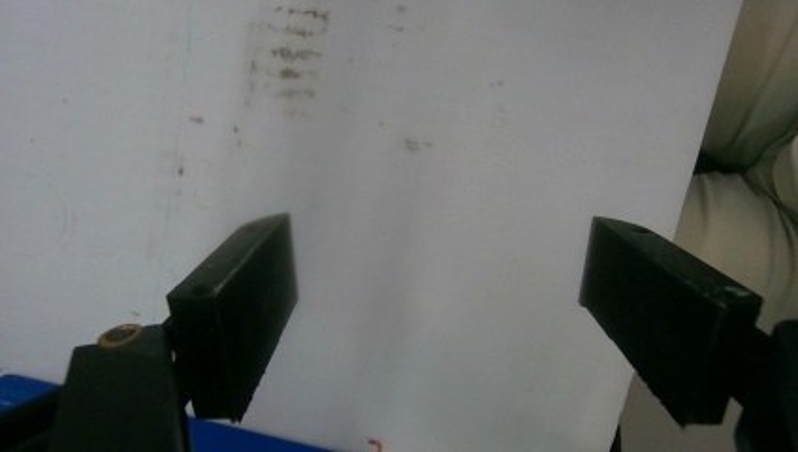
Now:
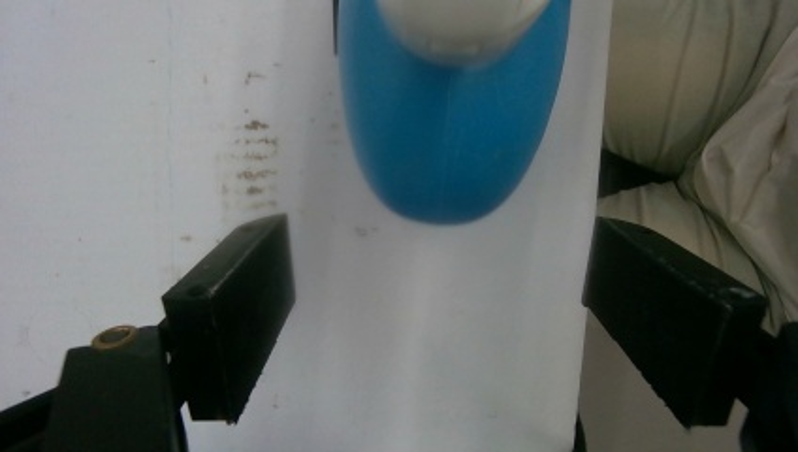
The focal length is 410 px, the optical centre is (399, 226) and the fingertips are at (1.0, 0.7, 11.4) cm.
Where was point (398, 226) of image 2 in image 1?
[455, 145]
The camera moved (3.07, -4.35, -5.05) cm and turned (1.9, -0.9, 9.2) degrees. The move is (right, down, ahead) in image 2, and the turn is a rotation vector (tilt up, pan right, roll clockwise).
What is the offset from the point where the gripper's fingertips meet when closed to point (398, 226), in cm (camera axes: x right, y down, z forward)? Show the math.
In image 1: (455, 145)
Lens distortion: small
Corrected for the turn = (455, 145) rotated by (-1.9, 0.9, -9.2) degrees = (449, 150)
Disparity in y = 150 - 226 = -76 px
Pixels from centre = 150 - 226 = -76 px
Depth = (focal length * move down - pixels from centre * move ahead) / disparity = (410 * (-4.35) - (-76) * (-5.05)) / (-76) = (-1783.5 - 383.8) / (-76) = -2167.3 / (-76) = 28.5 cm
Right of the camera = (x - centre x) * depth / focal length = (398 - 399) * 28.5 / 410 = -0.1 cm
Down from the camera = (y - centre y) * depth / focal length = (226 - 226) * 28.5 / 410 = 0.0 cm
From the fingertips = (right, down, depth) - fingertips = (-0.1, 0.0, 28.5) - (1.0, 0.7, 11.4) = (-1.1, -0.7, 17.1) cm
Would closing now pinch that exact spot? no
